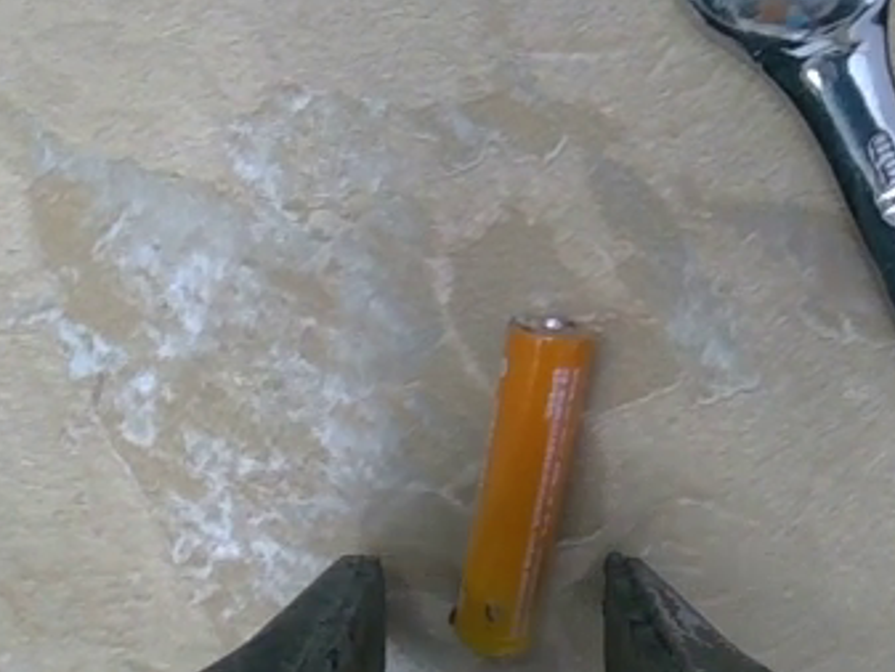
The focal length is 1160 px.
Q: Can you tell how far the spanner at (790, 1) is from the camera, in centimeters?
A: 12.6 centimeters.
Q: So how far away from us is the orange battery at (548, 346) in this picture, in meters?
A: 0.139 meters.
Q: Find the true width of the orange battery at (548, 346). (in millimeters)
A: 11 millimeters.
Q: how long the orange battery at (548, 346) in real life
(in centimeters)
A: 4.5 centimeters.
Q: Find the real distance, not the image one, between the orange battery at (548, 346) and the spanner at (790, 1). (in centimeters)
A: 4.7 centimeters.
